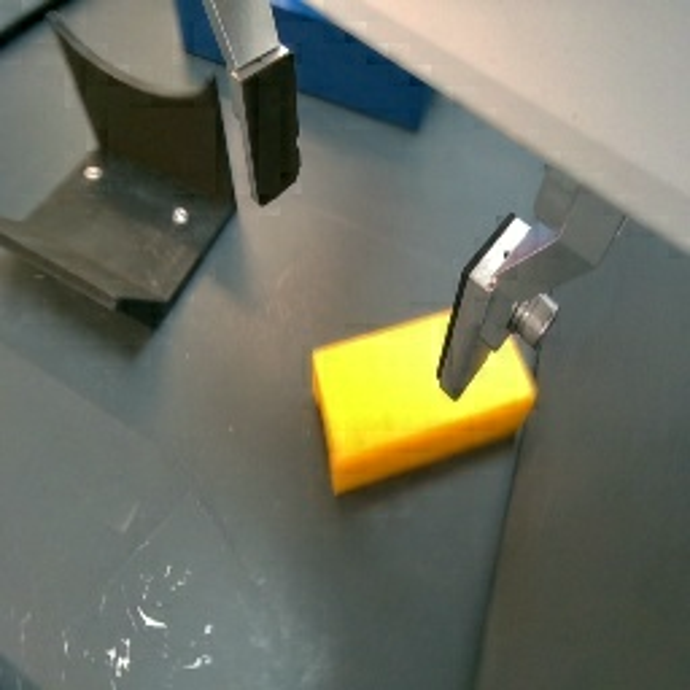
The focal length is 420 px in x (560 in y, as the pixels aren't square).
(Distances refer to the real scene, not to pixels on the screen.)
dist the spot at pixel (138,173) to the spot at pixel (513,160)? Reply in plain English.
Measured in 3D, the distance from the spot at pixel (138,173) to the spot at pixel (513,160) is 28.0 cm.

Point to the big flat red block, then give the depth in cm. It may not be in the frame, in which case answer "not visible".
not visible

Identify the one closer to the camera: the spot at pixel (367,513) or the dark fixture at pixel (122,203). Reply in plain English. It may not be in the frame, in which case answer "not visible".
Looking at the spot at pixel (367,513) and the dark fixture at pixel (122,203), what sits nearer the lens is the spot at pixel (367,513).

